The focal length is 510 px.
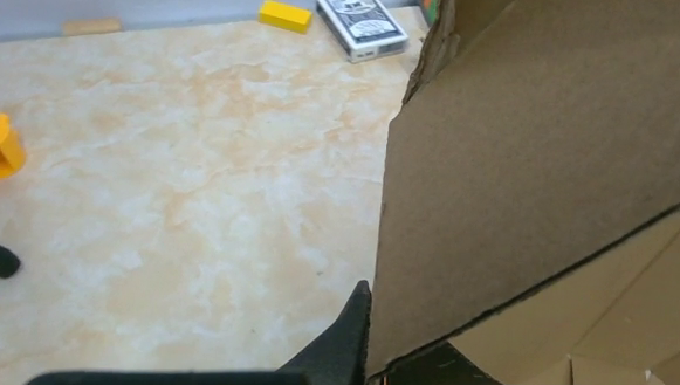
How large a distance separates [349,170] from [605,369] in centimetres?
24.9

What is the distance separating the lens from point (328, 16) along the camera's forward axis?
1.794 feet

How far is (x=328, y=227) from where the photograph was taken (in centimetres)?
40.2

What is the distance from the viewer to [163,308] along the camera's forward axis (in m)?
0.348

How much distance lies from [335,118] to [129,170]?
0.591ft

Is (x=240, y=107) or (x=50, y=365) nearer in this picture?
(x=50, y=365)

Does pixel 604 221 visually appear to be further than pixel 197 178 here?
No

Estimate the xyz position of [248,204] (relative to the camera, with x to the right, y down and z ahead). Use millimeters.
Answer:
(-71, 10, 408)

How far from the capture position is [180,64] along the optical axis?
49.6 centimetres

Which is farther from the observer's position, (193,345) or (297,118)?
(297,118)

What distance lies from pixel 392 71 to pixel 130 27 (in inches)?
10.60

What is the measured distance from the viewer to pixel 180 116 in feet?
1.495

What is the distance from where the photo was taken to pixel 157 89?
47.3cm

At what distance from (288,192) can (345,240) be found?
6.3cm

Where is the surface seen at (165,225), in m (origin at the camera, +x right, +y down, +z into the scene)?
(-0.129, 0.025, 0.388)

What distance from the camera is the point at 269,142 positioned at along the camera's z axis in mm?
449

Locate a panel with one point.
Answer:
[604, 119]

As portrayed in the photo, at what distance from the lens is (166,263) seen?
36.9 cm
